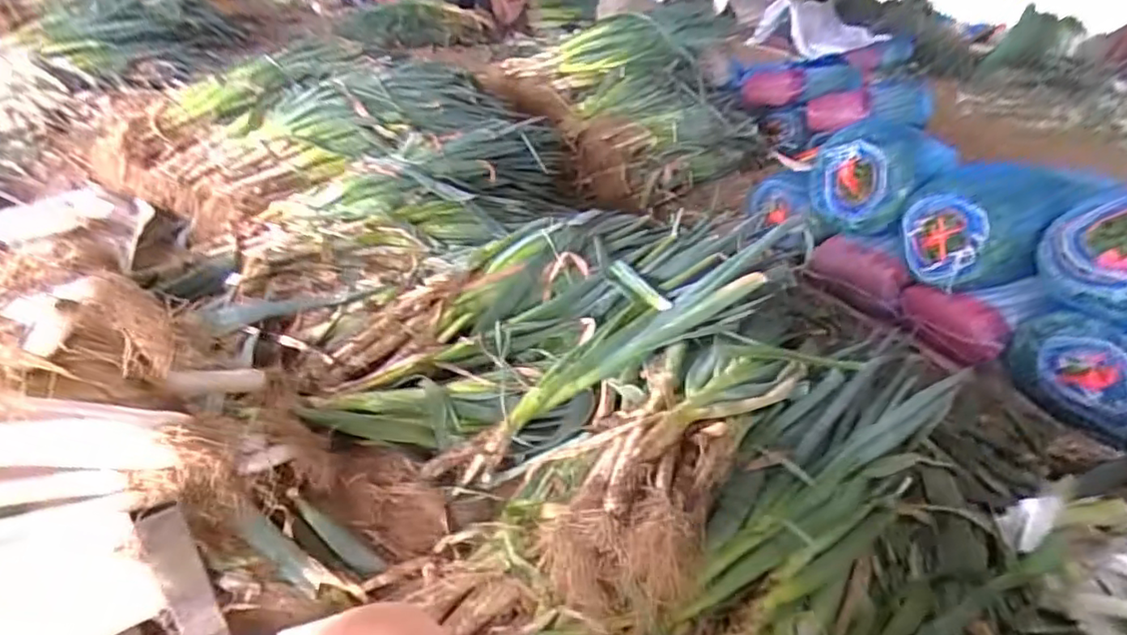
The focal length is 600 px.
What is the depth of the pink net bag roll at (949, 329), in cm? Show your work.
Opposite edges: (899, 295), (1003, 349)
Real size ≈ 29.3 cm
Apparent size = √((1003 − 899)² + (349 − 295)²) = 117 px
Distance = focal length × real size / apparent size = 600 × 29.3 / 117 = 150.3 cm
